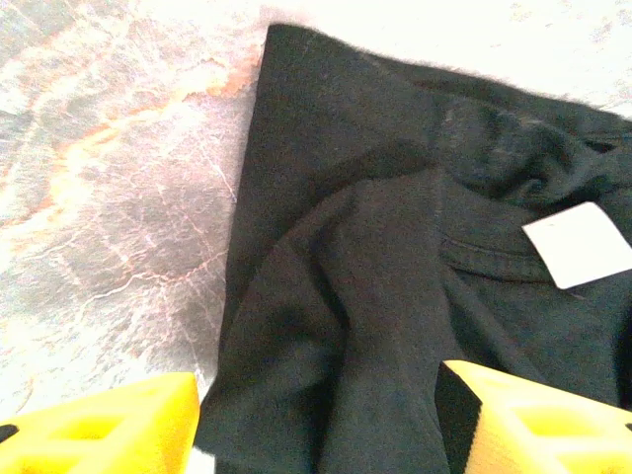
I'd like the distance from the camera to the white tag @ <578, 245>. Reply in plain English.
Close to 141 mm.
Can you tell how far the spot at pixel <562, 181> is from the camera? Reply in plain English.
Roughly 148 mm from the viewpoint.
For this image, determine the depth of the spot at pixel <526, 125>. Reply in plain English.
I'd say 149 mm.
